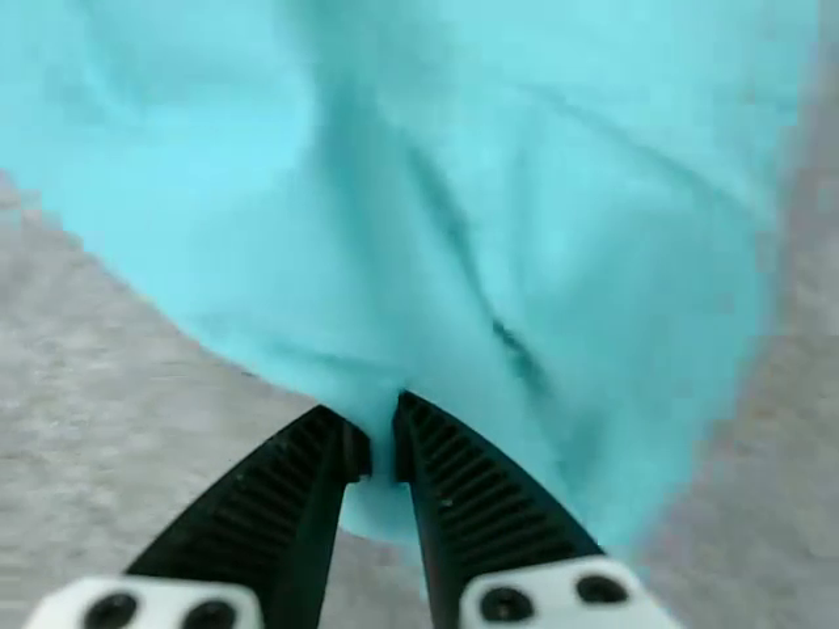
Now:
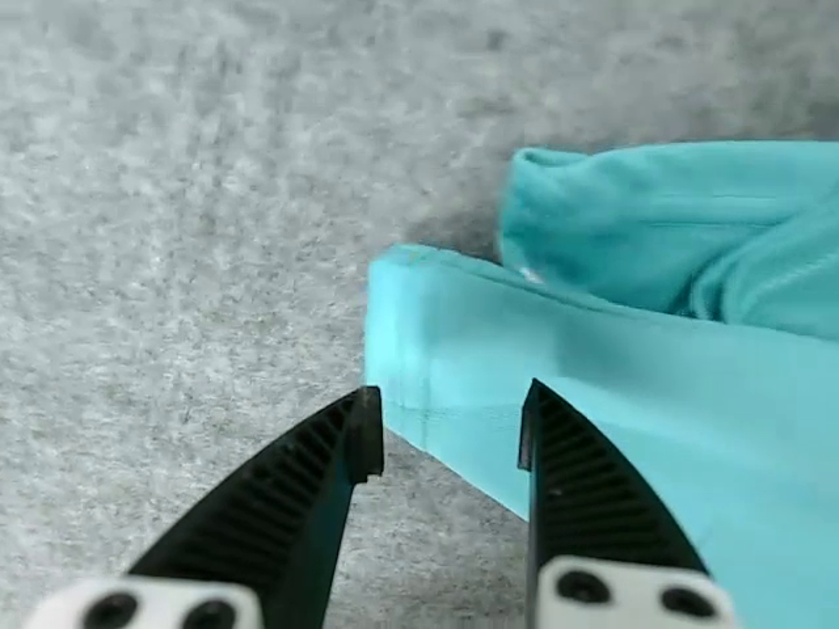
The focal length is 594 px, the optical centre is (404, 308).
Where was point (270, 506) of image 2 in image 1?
on the gripper
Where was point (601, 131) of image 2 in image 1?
out of view
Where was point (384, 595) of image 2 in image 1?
out of view
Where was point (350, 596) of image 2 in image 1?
out of view
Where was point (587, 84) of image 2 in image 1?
out of view
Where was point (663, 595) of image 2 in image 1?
on the gripper
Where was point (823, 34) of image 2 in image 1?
out of view
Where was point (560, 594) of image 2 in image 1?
on the gripper
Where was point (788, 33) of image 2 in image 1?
out of view
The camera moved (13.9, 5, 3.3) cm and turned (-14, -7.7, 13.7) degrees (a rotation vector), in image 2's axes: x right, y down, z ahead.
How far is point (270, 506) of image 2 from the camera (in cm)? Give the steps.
Match in image 1: it moves with the camera, so can't triangulate
Depth ~ 9.4 cm
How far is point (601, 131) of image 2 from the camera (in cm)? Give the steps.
Match in image 1: out of view, so can't triangulate
Depth ~ 13.5 cm
